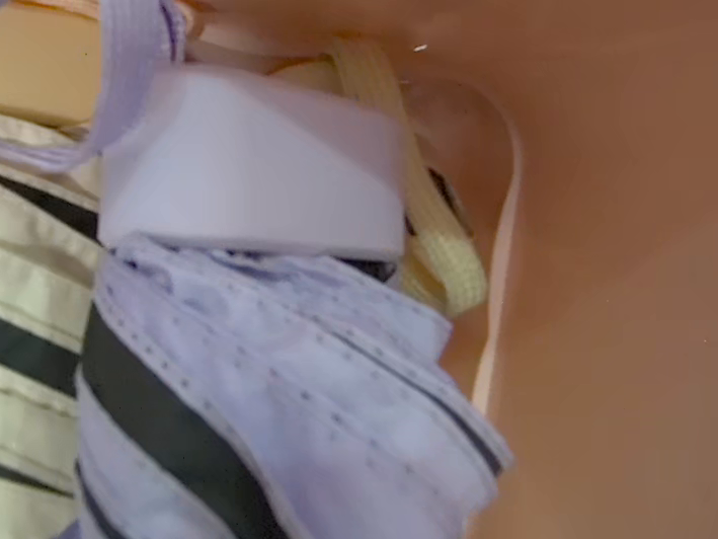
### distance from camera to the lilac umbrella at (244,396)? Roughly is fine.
3 inches

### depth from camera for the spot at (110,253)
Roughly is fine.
3 inches

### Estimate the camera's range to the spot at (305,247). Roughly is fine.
3 inches

